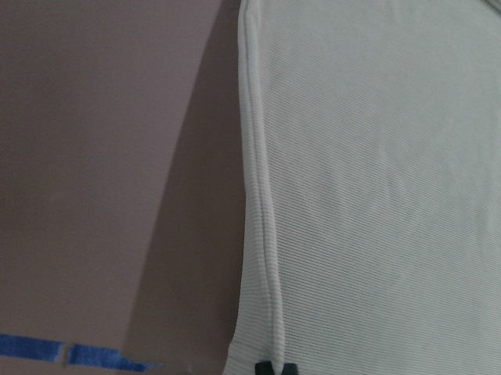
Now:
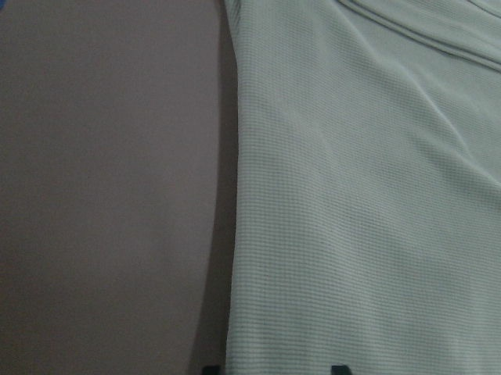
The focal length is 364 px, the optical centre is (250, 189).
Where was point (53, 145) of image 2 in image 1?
out of view
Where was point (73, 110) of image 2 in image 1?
out of view
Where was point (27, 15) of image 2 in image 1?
out of view
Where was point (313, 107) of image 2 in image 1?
out of view
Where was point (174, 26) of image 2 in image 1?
out of view
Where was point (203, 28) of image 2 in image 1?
out of view
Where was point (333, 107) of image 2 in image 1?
out of view
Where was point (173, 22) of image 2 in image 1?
out of view
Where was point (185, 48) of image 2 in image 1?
out of view
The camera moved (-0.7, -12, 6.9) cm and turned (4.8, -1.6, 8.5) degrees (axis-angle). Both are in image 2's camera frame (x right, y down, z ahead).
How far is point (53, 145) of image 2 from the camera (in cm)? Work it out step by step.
Match in image 1: out of view, so can't triangulate
Depth by eye ≈ 16.9 cm
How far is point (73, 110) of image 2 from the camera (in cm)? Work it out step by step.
Match in image 1: out of view, so can't triangulate
Depth by eye ≈ 17.6 cm
